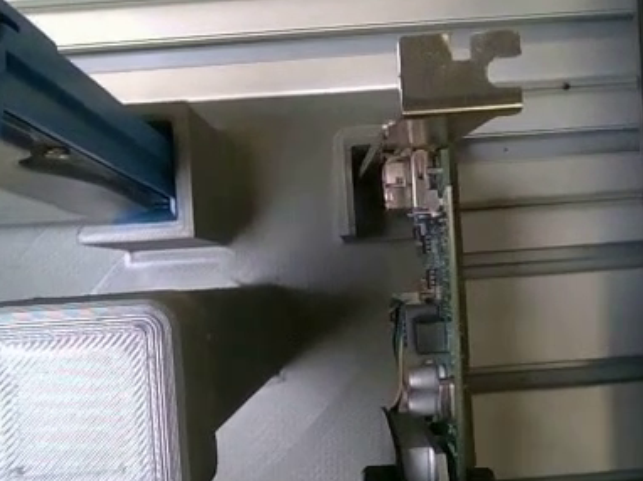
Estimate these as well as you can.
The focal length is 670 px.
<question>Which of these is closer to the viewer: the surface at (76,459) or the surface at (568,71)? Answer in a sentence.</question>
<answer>The surface at (76,459) is closest.</answer>
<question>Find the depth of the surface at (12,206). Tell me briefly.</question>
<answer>Somewhere near 0.186 m.</answer>
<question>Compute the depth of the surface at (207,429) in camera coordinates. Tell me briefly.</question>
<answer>Depth: 0.091 m.</answer>
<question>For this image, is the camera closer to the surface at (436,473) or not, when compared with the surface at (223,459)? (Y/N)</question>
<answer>Y</answer>
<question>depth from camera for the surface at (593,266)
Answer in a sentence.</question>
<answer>The surface at (593,266) sits about 0.222 m away.</answer>
